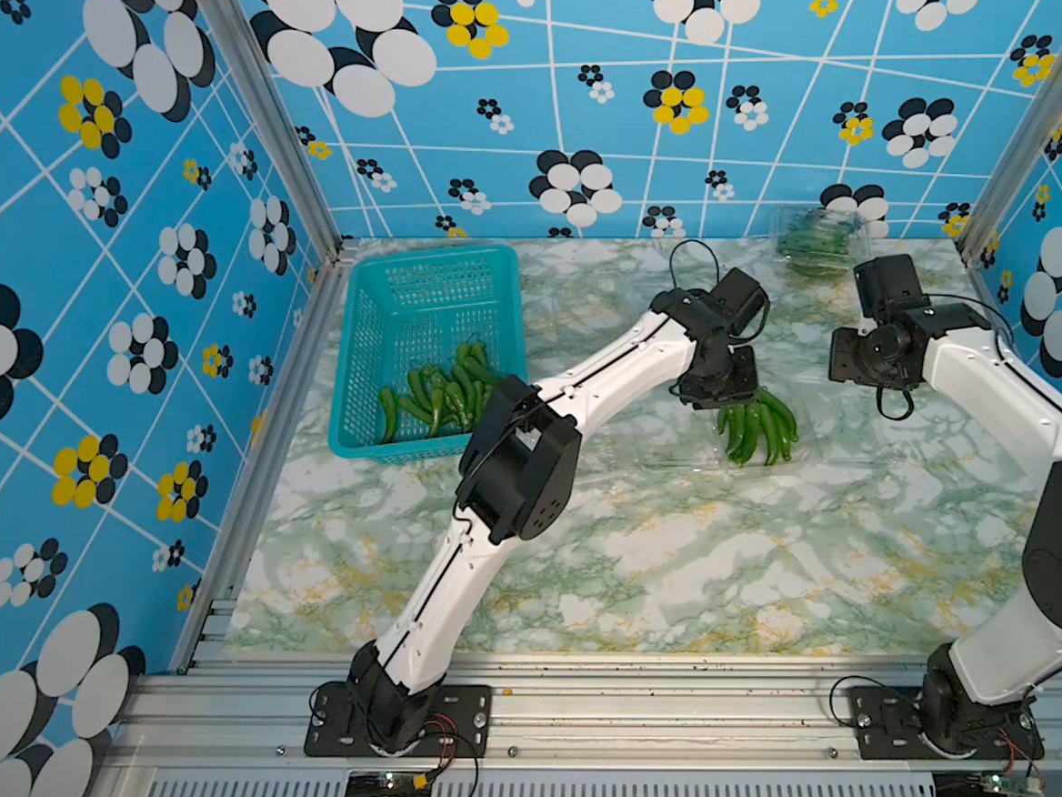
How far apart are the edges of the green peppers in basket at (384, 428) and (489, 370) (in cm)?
17.2
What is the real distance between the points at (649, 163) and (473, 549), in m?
0.737
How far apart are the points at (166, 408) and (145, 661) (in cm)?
29.8
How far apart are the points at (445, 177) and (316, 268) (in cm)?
30.8
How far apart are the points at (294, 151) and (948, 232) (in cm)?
116.2
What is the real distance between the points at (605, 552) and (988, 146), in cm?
89.4
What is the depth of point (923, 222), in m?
1.216
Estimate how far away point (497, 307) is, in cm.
113.1
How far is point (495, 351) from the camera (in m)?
1.088
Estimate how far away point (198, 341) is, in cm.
88.7
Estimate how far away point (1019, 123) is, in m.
1.065
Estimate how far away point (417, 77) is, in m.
1.018
